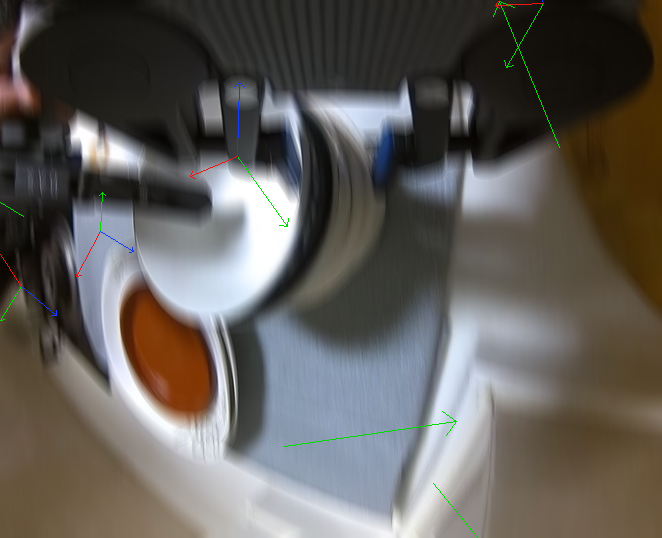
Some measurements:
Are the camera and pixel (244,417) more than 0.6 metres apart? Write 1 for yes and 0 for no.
0

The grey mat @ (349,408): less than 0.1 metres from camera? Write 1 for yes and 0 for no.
0

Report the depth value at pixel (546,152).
0.148 metres.

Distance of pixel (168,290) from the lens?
0.158 metres.

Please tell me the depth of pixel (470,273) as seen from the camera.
0.180 metres.

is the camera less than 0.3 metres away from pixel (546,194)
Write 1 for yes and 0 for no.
1

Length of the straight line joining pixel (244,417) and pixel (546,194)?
0.303 metres.

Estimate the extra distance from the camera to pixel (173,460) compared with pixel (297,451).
0.137 metres.

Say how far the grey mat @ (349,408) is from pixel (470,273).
0.131 metres.

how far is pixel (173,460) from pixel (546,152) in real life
0.572 metres.

